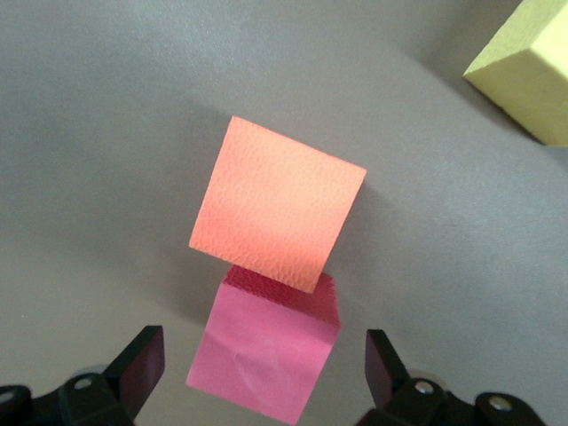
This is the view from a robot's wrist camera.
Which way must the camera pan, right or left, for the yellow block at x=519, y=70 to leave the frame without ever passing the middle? left
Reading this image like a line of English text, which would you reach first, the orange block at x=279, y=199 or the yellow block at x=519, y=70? the orange block
